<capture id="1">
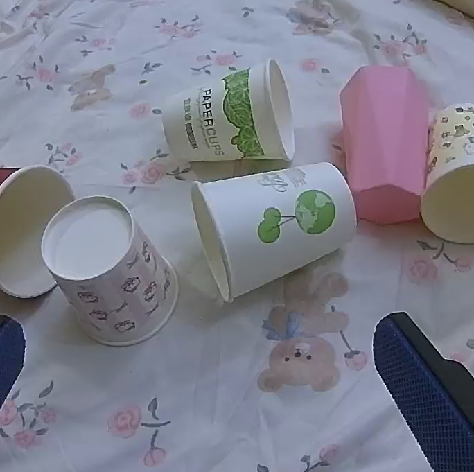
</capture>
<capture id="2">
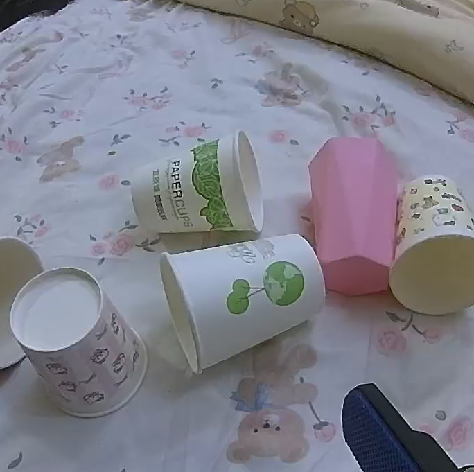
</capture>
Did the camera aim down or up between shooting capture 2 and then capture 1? down
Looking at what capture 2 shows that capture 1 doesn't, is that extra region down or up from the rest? up
